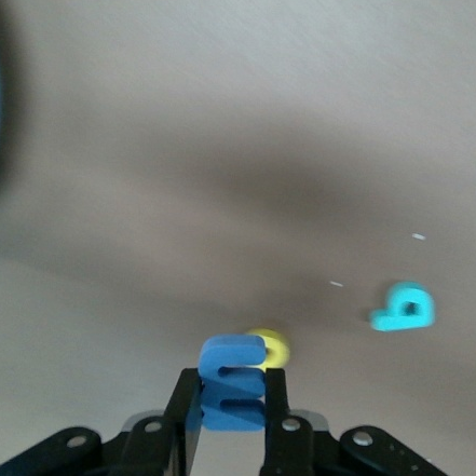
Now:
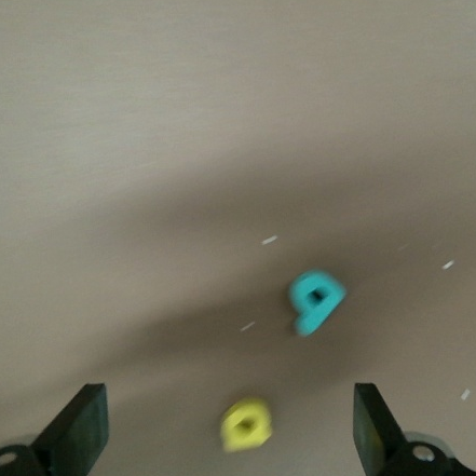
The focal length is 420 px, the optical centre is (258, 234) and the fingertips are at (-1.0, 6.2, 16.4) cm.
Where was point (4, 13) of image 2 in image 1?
out of view
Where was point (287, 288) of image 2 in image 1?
[394, 282]
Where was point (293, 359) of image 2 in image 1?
[343, 336]
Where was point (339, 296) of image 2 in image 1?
[425, 322]
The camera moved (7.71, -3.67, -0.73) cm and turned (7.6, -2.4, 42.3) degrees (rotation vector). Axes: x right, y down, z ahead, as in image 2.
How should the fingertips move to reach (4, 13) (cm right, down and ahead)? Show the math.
Same point in image 1: out of view, so can't triangulate
Estimated depth ≈ 19.1 cm
Right of the camera ≈ -11.7 cm
Down from the camera ≈ -10.2 cm
Offset = (right, down, depth) - fingertips = (-11.7, -10.2, 19.1) - (-1.0, 6.2, 16.4) = (-10.7, -16.4, 2.7) cm
Between the fingers? no
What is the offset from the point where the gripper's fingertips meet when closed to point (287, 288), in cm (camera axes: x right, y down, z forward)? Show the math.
Same point in image 1: (394, 282)
Lens distortion: small
With the camera's turn undone = (394, 282) rotated by (-7.6, 2.4, -42.3) degrees = (430, 222)
Disparity in x = 430 - 287 = 143 px
Pixels from centre = 430 - 258 = 172 px
Depth = (focal length × move right - pixels from centre × move ahead) / disparity = (420 × 7.71 - 172 × (-0.73)) / 143 = (3238.2 - (-125.56)) / 143 = 3363.76 / 143 = 23.5 cm
Right of the camera = (x - centre x) × depth / focal length = (287 - 258) × 23.5 / 420 = 1.6 cm
Down from the camera = (y - centre y) × depth / focal length = (288 - 234) × 23.5 / 420 = 3.0 cm
Offset = (right, down, depth) - fingertips = (1.6, 3.0, 23.5) - (-1.0, 6.2, 16.4) = (2.6, -3.2, 7.1) cm
Between the fingers? no
